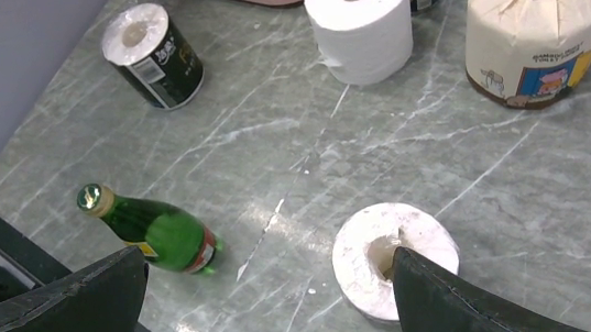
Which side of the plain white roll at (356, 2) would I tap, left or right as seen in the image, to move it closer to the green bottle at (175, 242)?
Right
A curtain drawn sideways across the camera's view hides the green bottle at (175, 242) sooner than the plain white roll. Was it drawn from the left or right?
Left
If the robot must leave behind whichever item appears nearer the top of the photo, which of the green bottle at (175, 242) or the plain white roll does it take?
The green bottle
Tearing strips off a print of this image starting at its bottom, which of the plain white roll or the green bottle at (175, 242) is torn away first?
The green bottle
